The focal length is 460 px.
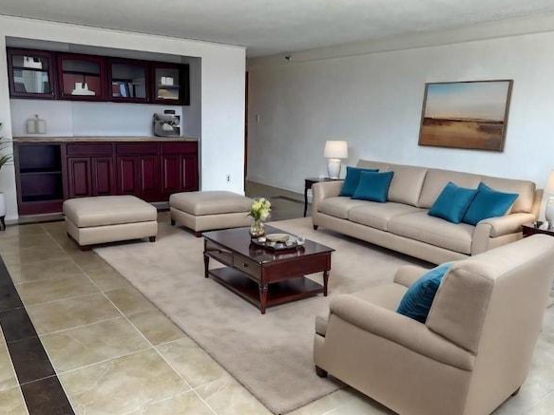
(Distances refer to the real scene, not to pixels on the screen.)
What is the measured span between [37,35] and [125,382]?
475 centimetres

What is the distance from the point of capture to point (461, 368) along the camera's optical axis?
70.7 inches

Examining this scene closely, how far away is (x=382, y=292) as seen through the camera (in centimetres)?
255

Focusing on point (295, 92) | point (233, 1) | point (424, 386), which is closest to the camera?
point (424, 386)

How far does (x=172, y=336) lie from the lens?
2.92m

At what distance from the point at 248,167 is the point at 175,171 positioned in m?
2.66

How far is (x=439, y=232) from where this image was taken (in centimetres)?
424

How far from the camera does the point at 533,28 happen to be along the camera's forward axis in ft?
15.0

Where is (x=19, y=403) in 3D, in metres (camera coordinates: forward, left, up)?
(2.23, 1.24, -0.94)

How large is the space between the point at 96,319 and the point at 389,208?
3.15 meters

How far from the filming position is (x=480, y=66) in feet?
16.8

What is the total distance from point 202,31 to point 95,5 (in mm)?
1643

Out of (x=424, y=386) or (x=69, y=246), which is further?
(x=69, y=246)

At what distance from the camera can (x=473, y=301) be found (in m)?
1.72

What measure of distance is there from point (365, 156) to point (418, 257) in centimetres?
251

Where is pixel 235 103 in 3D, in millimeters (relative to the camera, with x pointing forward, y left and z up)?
(7290, 665, 1664)

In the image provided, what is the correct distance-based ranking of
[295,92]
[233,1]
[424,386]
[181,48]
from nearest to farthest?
[424,386], [233,1], [181,48], [295,92]

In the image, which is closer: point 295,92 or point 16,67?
point 16,67

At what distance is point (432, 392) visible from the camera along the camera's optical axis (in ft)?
6.20

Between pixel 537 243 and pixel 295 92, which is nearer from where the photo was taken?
pixel 537 243

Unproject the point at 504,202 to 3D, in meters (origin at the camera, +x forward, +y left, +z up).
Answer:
(4.22, -2.09, 0.04)

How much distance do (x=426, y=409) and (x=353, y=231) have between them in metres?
3.20

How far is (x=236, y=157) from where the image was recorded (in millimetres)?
7467
